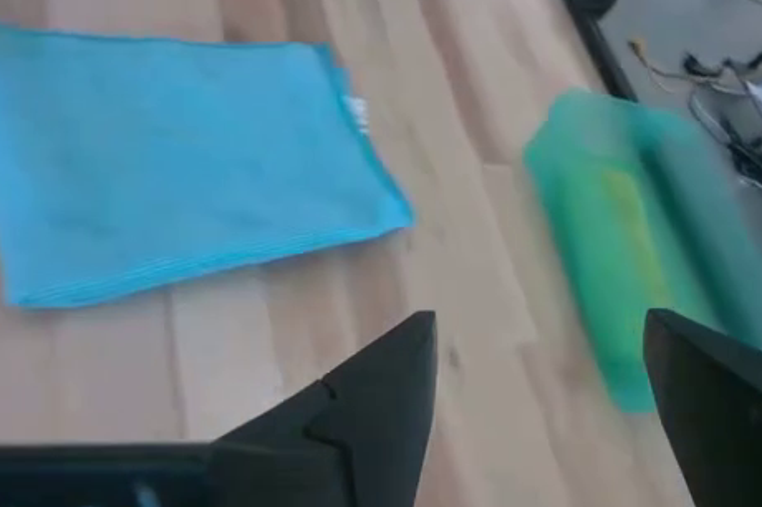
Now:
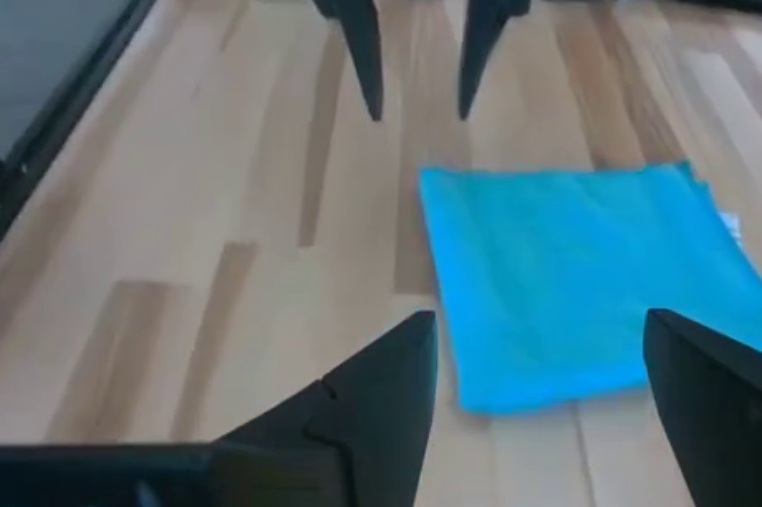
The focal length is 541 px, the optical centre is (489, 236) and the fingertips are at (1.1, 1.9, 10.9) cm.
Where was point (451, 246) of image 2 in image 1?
out of view
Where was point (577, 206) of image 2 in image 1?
[183, 82]
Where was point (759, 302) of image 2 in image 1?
[374, 191]
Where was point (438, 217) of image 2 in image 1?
out of view
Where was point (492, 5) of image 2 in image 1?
out of view
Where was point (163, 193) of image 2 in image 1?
out of view
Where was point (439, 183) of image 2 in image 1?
out of view
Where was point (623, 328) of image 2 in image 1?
[226, 218]
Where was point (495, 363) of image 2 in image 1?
[53, 254]
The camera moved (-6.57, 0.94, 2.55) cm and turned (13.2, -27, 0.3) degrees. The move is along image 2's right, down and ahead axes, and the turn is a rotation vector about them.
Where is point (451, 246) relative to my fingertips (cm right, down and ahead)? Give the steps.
Match in image 1: out of view, so can't triangulate
Depth ≈ 29.1 cm
Right of the camera = (x − centre x) × depth ÷ focal length = (451 − 489) × 29.1 ÷ 541 = -2.0 cm
Down from the camera = (y − centre y) × depth ÷ focal length = (246 − 236) × 29.1 ÷ 541 = 0.5 cm
Offset = (right, down, depth) − fingertips = (-2.0, 0.5, 29.1) − (1.1, 1.9, 10.9) = (-3.1, -1.4, 18.2) cm
Between the fingers? no
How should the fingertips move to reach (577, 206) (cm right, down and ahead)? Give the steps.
Match in image 1: (183, 82)
Lens distortion: small
With the camera's turn undone = (183, 82) rotated by (-13.2, 27, -0.3) degrees = (471, 224)
Shift in x = 471 − 577 = -106 px
Pixels from centre = 471 − 489 = -18 px
Depth = (focal length × move right − pixels from centre × move ahead) ÷ shift = (541 × (-6.57) − (-18) × 2.55) ÷ (-106) = (-3554.37 − (-45.9)) ÷ (-106) = -3508.47 ÷ (-106) = 33.1 cm
Right of the camera = (x − centre x) × depth ÷ focal length = (577 − 489) × 33.1 ÷ 541 = 5.4 cm
Down from the camera = (y − centre y) × depth ÷ focal length = (206 − 236) × 33.1 ÷ 541 = -1.8 cm
Offset = (right, down, depth) − fingertips = (5.4, -1.8, 33.1) − (1.1, 1.9, 10.9) = (4.3, -3.7, 22.2) cm
Between the fingers? no
